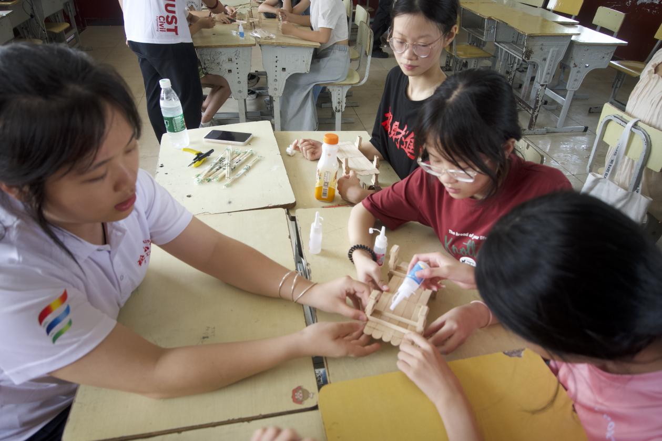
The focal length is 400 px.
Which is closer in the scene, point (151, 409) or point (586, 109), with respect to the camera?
point (151, 409)

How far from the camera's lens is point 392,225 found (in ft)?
4.45

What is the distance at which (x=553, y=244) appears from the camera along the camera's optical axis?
0.60 m

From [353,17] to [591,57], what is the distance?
4.68 meters

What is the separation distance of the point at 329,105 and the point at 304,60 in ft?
4.53

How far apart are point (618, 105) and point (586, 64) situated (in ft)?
1.65

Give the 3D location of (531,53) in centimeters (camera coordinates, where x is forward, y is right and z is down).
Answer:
(374, 186, -155)

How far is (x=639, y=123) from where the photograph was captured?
189 centimetres

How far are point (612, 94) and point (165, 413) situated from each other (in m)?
5.31

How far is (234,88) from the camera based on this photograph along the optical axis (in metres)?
3.31

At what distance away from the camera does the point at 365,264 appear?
44.6 inches

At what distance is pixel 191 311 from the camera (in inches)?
40.4

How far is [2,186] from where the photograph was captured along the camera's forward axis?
0.66 meters

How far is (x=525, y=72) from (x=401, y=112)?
4.73 meters

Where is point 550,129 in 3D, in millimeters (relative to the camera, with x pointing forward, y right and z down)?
(4086, 2216, -919)

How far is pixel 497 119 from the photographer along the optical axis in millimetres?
1025

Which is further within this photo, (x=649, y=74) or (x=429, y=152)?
(x=649, y=74)

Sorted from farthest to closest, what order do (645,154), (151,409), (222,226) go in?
(645,154), (222,226), (151,409)

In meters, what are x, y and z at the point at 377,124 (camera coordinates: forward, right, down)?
(1.89, 0.22, -0.45)

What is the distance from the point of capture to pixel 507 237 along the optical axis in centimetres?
64

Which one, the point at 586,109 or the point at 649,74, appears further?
the point at 586,109

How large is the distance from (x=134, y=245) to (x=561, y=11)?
5.68 meters

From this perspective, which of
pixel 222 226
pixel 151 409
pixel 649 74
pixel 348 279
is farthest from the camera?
pixel 649 74
